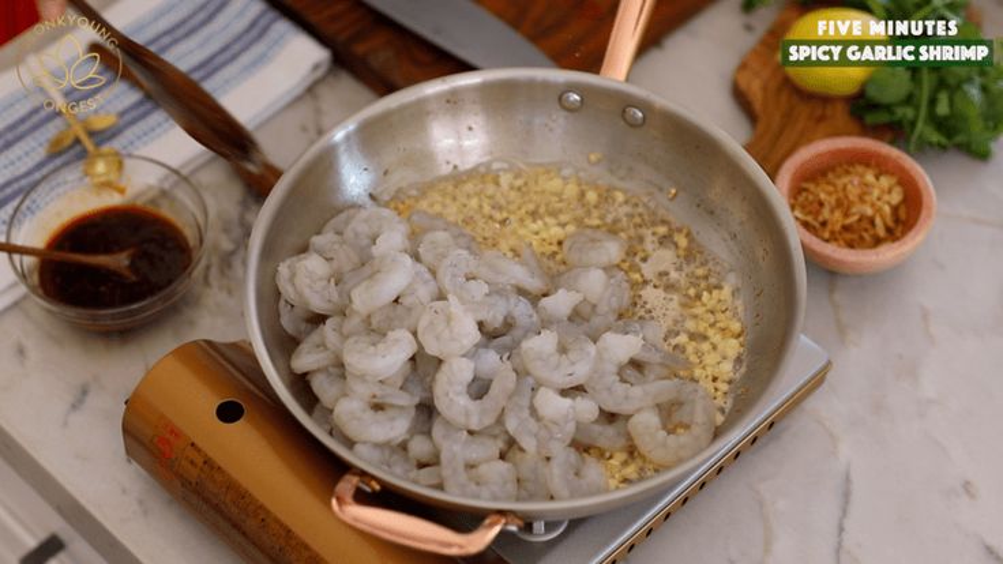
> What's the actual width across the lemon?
Roughly 6.1cm.
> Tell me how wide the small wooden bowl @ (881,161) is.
Roughly 8.6cm.
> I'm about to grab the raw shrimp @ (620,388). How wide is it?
Roughly 3.9cm.
